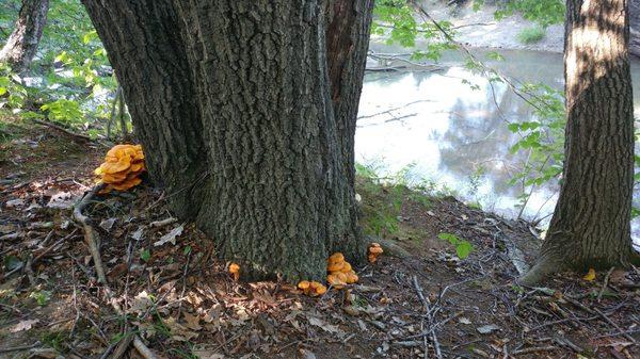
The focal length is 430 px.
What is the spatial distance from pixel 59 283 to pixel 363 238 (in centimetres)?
206

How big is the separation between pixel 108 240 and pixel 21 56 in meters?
4.88

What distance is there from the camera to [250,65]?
217 centimetres

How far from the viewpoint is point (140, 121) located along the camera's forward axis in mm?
2865

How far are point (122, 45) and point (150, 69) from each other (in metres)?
0.22

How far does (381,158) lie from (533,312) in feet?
27.5

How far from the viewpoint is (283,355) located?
239 centimetres

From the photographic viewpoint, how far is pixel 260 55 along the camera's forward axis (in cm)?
214

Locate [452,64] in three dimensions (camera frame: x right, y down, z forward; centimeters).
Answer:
(648, -562, 2091)

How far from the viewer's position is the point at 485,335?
290 centimetres

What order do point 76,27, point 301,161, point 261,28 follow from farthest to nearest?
point 76,27 → point 301,161 → point 261,28

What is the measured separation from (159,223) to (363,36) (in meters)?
1.94

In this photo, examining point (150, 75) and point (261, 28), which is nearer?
point (261, 28)

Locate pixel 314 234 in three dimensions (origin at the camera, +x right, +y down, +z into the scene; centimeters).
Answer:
(-4, 36, 280)

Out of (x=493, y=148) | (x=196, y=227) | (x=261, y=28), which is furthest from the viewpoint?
(x=493, y=148)

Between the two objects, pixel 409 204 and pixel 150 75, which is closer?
pixel 150 75

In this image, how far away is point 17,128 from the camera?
482cm

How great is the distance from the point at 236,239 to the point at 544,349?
2120 millimetres

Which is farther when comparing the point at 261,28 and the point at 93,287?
the point at 93,287

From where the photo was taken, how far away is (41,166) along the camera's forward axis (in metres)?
4.04

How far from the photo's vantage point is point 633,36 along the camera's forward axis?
71.6 feet

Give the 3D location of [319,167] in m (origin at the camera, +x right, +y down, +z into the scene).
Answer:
(0.00, -0.07, 2.64)

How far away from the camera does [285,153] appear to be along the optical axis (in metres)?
2.46
